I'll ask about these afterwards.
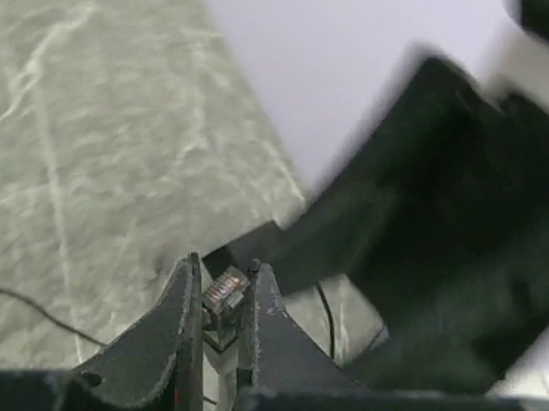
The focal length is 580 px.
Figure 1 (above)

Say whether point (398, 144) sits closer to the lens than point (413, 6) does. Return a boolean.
true

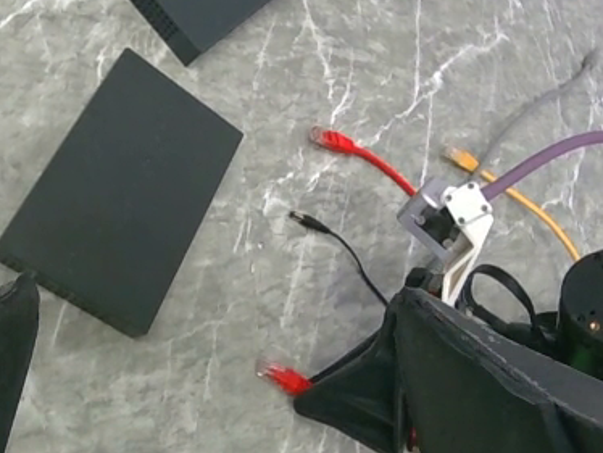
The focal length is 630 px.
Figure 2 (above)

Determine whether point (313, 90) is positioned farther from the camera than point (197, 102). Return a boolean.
true

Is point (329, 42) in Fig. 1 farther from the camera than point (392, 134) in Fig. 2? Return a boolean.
true

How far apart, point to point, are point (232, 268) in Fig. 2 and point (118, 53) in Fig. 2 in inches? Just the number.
6.6

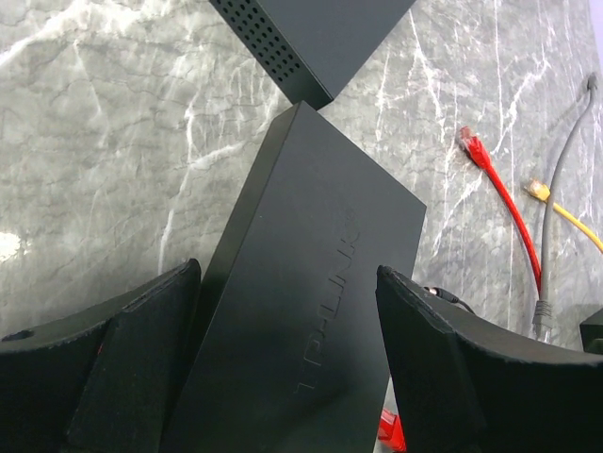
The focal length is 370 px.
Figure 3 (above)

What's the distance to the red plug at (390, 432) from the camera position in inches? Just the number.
7.3

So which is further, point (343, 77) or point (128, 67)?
point (343, 77)

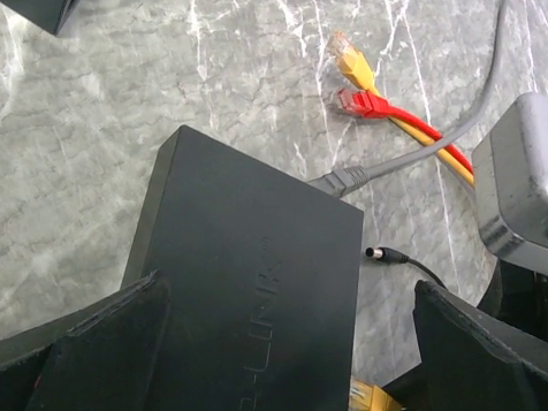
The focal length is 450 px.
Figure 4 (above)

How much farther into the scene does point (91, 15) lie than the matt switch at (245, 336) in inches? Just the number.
1.2

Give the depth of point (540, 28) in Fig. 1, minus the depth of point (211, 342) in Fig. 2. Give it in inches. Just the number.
-8.6

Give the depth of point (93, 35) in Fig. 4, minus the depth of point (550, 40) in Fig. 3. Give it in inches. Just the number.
-10.4

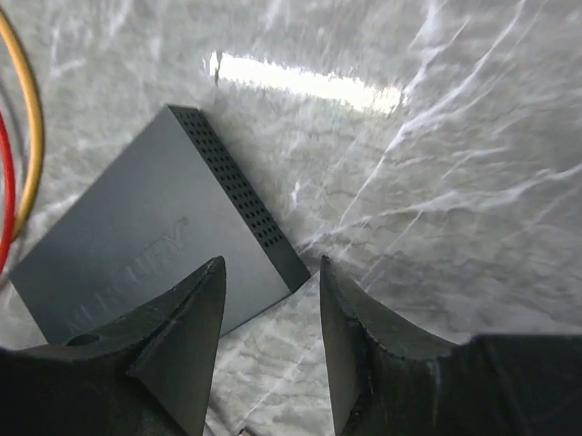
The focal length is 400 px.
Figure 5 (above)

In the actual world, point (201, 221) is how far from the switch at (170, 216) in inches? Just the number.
0.7

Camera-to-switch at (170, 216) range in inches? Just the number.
7.3

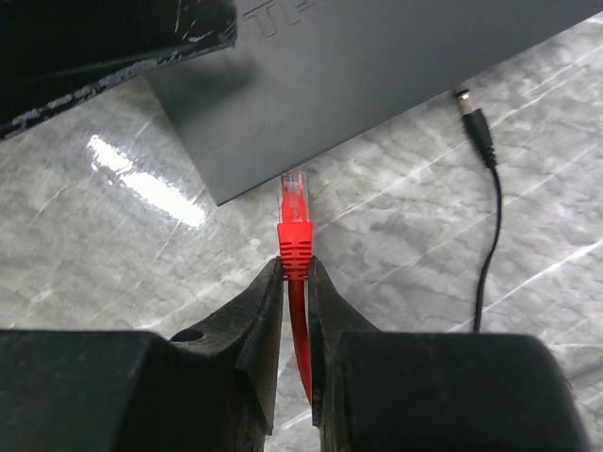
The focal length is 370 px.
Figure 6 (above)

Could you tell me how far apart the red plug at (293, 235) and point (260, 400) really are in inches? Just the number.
2.8

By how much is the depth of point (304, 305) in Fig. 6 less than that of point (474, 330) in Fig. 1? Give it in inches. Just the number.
0.9

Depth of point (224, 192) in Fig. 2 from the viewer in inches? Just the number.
17.7

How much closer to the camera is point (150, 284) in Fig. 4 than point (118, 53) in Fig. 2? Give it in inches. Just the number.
11.3

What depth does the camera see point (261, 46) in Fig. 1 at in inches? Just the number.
33.4

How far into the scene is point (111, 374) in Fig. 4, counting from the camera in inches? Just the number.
4.3

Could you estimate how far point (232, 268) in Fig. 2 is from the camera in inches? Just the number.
17.3

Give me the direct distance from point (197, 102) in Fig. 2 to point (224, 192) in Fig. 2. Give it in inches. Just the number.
2.7

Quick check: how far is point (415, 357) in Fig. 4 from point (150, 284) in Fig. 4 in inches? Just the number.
7.0

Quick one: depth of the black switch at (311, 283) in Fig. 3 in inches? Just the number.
6.2

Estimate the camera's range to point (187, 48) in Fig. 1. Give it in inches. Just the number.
29.9

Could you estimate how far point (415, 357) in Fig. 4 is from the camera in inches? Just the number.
9.9

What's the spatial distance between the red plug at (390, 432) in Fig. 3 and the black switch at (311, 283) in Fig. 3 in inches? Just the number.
3.7

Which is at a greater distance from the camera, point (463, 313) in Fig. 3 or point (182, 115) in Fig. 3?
point (182, 115) in Fig. 3

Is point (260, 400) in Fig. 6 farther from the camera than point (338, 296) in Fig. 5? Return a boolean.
false

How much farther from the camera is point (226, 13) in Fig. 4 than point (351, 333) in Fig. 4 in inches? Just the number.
1.8

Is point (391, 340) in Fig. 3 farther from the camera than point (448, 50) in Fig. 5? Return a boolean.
false

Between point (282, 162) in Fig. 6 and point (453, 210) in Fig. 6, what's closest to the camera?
point (282, 162) in Fig. 6

